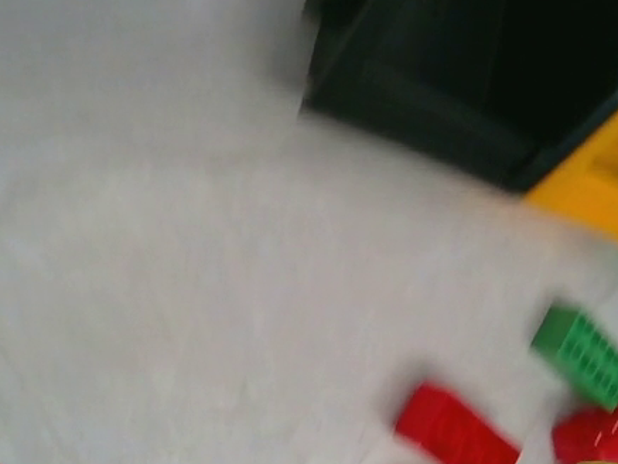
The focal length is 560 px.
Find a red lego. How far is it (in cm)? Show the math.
Position in the image: (437, 422)
Edges: (443, 463), (479, 415)
Apparent span = sqrt((479 - 443)^2 + (463 - 415)^2) = 60 px
Real span ≈ 2.9 cm
Depth = focal length * real span / apparent span = 560 * 2.9 / 60 = 27.1 cm
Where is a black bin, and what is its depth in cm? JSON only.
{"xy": [484, 54], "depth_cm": 28.5}
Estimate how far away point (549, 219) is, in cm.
31.9
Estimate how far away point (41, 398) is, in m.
0.20
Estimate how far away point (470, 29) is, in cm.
28.1
